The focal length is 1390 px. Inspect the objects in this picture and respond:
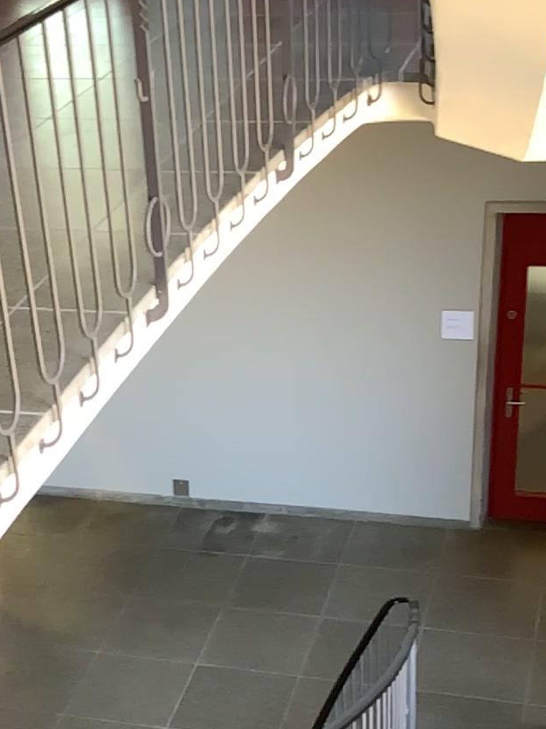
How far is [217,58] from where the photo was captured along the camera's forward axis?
15.7ft

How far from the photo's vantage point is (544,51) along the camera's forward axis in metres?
4.32

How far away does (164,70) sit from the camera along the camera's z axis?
4500 mm

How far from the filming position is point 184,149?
182 inches

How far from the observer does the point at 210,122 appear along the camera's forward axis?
475 cm
